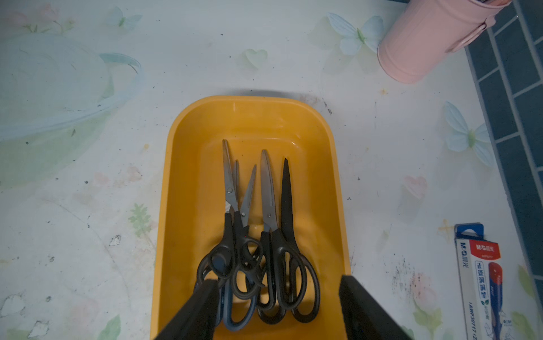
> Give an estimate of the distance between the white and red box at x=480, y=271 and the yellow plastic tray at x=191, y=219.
36.5 cm.
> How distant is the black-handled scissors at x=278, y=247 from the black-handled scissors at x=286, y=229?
2.4 cm.
